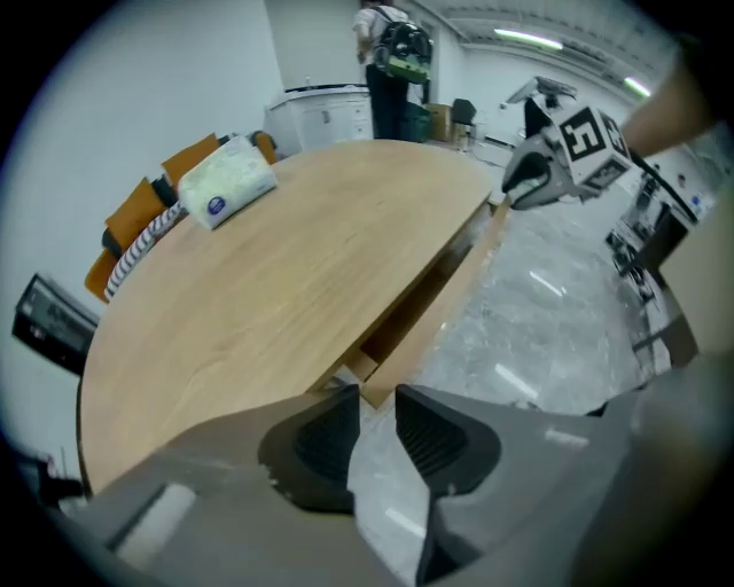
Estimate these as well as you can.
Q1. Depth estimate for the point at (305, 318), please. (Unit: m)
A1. I'd estimate 0.104 m.

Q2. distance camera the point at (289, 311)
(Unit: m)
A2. Close to 0.108 m.

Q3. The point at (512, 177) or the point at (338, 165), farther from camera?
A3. The point at (338, 165) is the farther one.

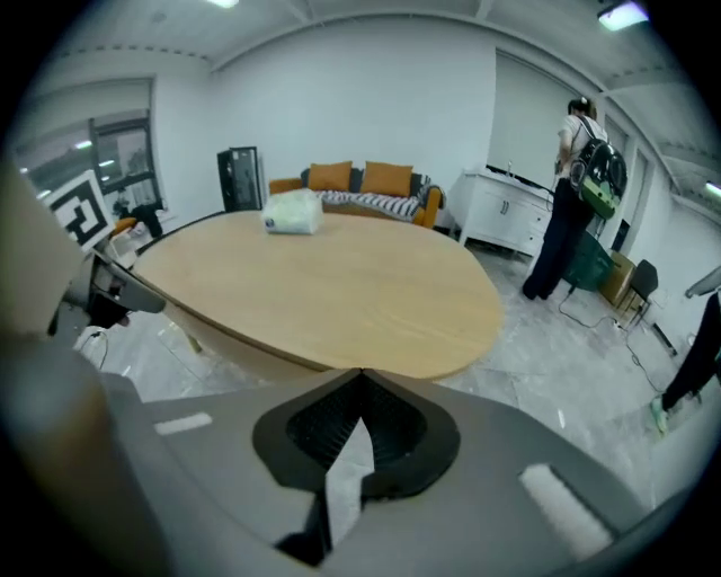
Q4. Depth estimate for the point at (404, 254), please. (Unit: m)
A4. I'd estimate 0.335 m.

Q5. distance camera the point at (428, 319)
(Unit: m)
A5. Close to 0.194 m.

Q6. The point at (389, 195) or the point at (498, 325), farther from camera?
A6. The point at (389, 195) is the farther one.

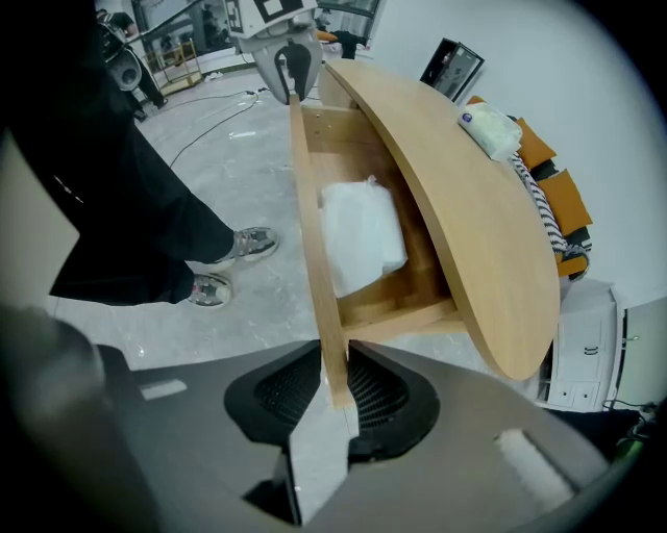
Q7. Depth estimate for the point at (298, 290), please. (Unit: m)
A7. I'd estimate 0.514 m.

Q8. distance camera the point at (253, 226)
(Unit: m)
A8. Close to 0.553 m.

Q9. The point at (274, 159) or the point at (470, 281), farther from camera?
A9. The point at (274, 159) is the farther one.

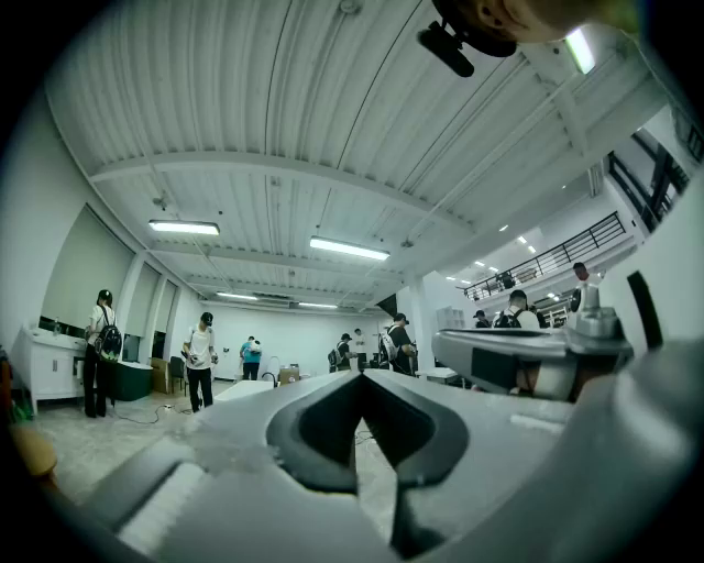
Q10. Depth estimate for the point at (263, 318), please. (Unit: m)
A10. I'd estimate 4.384 m.

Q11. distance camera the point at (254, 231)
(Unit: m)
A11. Close to 2.238 m.

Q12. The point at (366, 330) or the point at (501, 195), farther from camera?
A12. The point at (366, 330) is the farther one.

